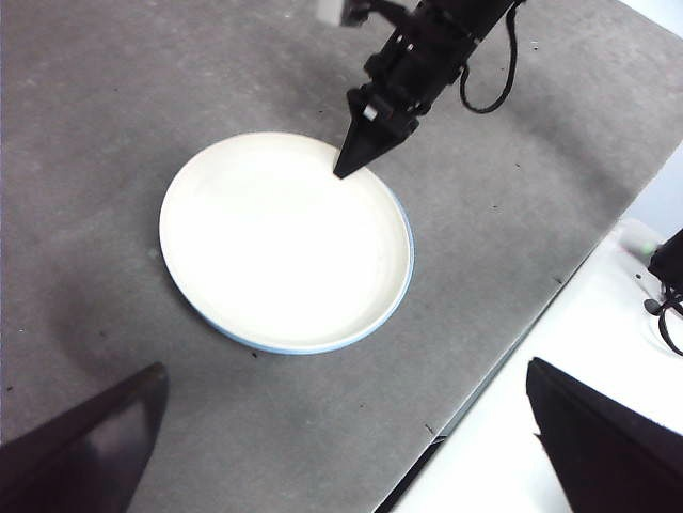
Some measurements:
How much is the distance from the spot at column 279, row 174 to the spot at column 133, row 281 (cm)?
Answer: 16.3 cm
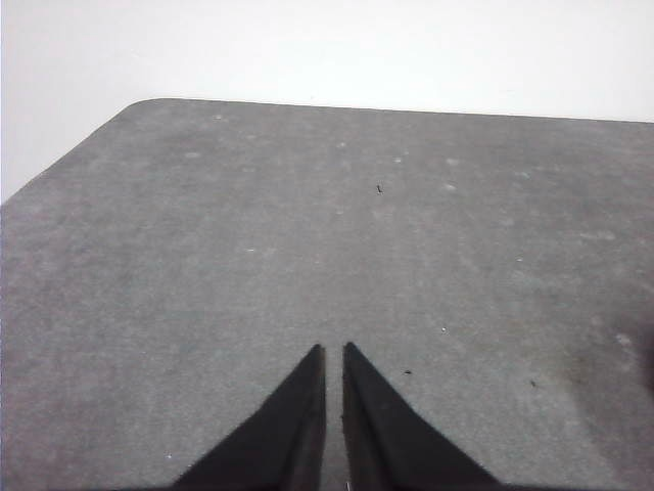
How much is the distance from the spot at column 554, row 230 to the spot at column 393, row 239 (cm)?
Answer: 15.2 cm
